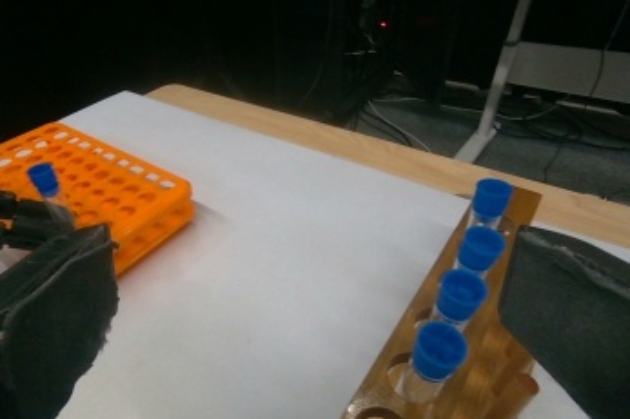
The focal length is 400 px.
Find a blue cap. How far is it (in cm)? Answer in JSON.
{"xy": [438, 354], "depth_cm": 13.4}
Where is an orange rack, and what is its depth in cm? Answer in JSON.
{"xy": [126, 194], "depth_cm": 34.6}
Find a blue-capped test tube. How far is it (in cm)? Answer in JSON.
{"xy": [492, 194], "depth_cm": 19.3}
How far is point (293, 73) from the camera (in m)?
1.58
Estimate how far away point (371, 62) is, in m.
1.86
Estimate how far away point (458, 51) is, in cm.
191.0
